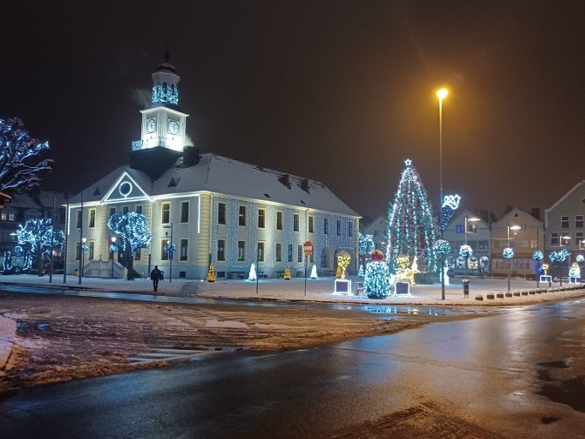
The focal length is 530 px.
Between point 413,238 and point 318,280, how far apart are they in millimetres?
12966

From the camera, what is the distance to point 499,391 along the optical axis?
8.34 m

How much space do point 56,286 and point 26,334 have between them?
26.9 m

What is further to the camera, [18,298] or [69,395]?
[18,298]

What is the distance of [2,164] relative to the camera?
18233mm

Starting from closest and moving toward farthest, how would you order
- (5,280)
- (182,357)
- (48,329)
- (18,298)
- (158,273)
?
1. (182,357)
2. (48,329)
3. (18,298)
4. (158,273)
5. (5,280)

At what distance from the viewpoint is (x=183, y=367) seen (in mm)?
10328

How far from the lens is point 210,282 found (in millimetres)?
44036

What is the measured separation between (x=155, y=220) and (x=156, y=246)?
2531 millimetres

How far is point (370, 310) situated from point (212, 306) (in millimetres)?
7010

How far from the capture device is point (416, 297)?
30421 mm

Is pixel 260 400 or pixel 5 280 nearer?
pixel 260 400

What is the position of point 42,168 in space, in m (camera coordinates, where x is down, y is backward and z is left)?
(-1.80, -19.13, 8.86)

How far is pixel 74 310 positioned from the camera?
68.4 feet

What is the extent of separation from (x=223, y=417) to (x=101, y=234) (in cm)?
5289

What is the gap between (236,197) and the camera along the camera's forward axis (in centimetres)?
5142

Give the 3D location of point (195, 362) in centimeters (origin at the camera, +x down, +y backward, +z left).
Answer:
(292, -1088, 198)

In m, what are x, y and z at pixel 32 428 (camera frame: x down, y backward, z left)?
(2.53, -6.48, 3.15)

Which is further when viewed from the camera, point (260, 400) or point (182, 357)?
point (182, 357)

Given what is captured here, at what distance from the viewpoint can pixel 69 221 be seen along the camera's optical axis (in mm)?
61310

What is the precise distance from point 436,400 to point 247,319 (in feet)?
37.7

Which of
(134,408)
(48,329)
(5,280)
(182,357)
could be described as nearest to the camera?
(134,408)

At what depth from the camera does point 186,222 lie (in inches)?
1944
